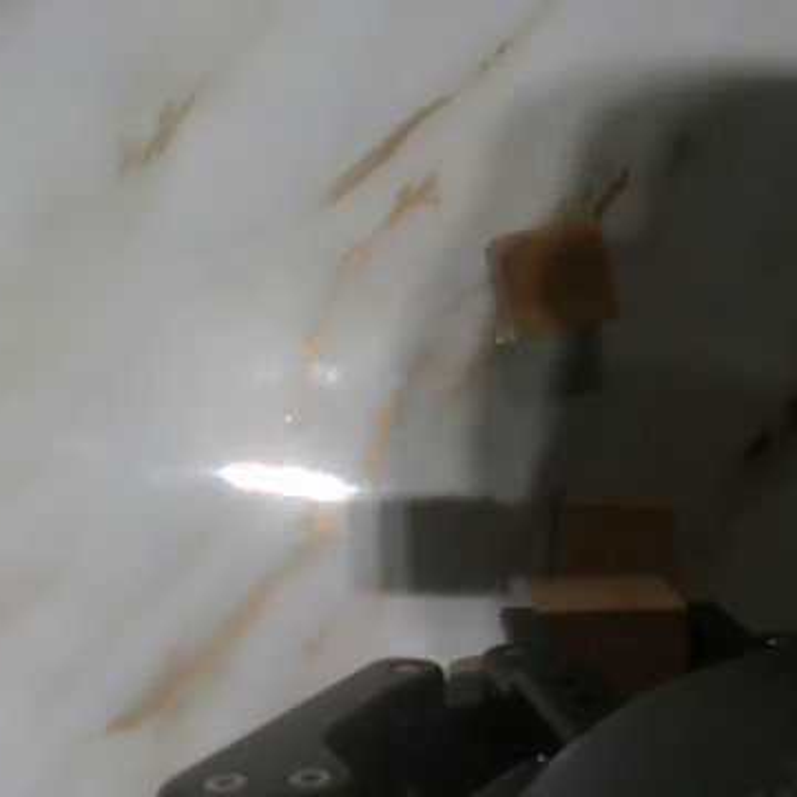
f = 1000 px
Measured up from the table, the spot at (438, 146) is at 0 mm.
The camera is 306 mm above the table.
